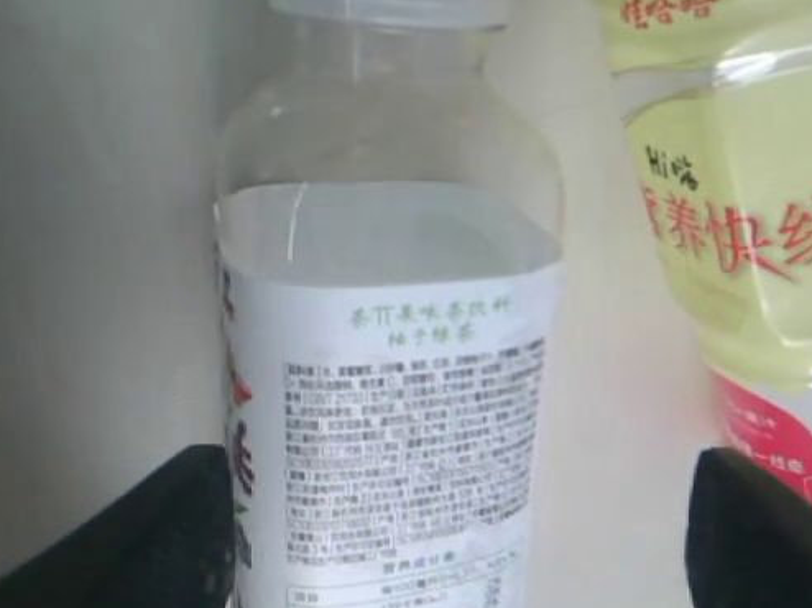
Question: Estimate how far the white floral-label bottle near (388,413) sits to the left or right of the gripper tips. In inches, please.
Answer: Left: 0.4 inches

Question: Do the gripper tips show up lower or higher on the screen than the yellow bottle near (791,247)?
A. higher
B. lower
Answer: B

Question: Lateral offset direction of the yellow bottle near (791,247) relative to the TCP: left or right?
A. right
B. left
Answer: A

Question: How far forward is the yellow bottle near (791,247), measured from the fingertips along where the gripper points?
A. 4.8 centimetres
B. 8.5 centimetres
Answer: A

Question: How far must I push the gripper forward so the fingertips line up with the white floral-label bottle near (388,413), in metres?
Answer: 0.017 metres

